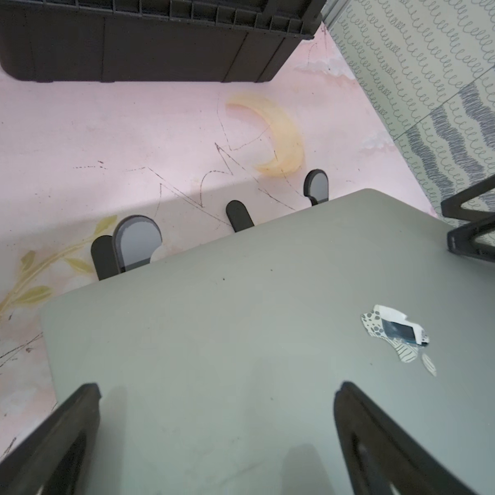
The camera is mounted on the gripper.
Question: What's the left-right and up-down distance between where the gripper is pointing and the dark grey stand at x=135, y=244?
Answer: 2.0 in left, then 0.4 in up

